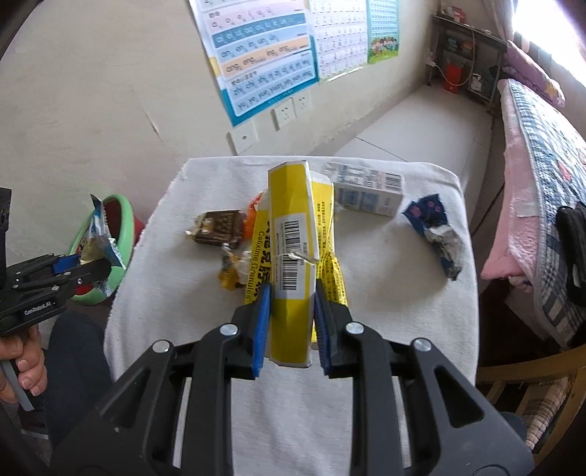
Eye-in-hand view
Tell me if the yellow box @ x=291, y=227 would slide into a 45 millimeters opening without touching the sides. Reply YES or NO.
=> YES
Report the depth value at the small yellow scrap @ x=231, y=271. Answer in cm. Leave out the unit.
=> 23.6
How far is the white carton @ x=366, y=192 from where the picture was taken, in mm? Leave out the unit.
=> 272
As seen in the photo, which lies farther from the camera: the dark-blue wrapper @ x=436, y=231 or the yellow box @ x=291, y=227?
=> dark-blue wrapper
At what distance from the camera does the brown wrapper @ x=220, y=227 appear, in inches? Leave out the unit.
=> 12.0
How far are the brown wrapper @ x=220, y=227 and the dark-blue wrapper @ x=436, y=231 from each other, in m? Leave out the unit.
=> 0.280
